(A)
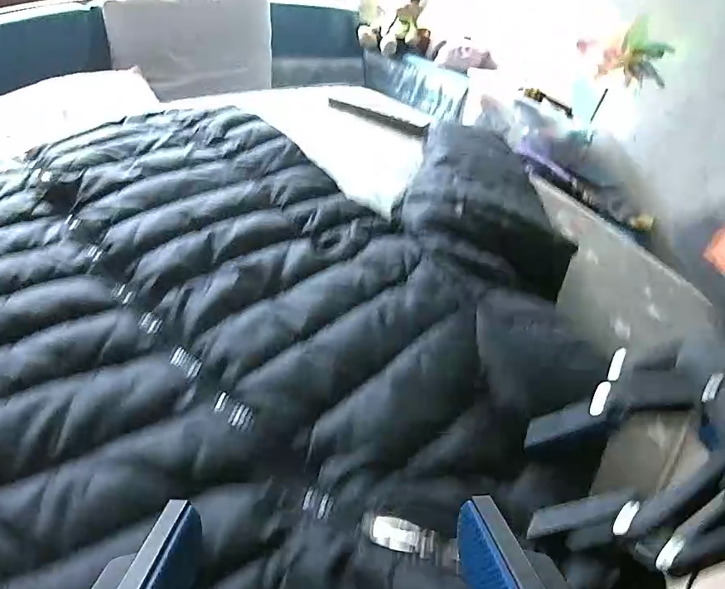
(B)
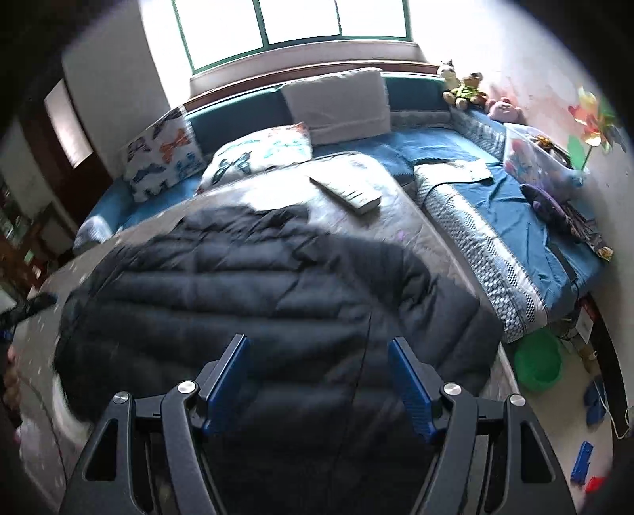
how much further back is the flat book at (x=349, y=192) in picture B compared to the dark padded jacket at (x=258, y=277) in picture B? 17.6 cm farther.
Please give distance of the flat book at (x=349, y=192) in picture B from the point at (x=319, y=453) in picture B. Around 33.7 cm.
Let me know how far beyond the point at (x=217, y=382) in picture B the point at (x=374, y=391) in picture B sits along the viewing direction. 4.3 cm behind.
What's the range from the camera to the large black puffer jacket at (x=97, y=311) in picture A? It's 27.5 cm away.
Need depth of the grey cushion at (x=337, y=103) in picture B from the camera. Looks like 128.7 cm.
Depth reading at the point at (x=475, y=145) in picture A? It's about 55.9 cm away.
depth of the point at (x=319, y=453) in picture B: Roughly 10.7 cm.
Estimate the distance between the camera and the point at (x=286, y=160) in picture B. Close to 104.8 cm.
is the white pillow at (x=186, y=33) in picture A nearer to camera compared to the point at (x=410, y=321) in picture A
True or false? false
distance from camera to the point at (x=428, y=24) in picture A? The point at (x=428, y=24) in picture A sits about 233.6 cm away.
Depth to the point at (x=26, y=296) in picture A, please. Close to 25.8 cm.
